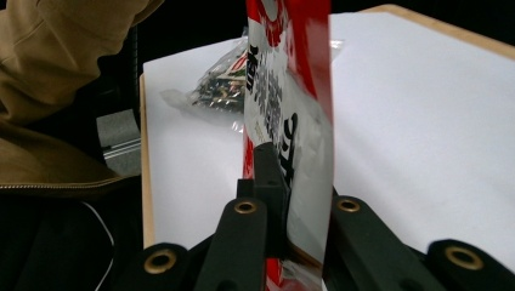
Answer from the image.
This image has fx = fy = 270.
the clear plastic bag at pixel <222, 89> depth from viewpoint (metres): 0.368
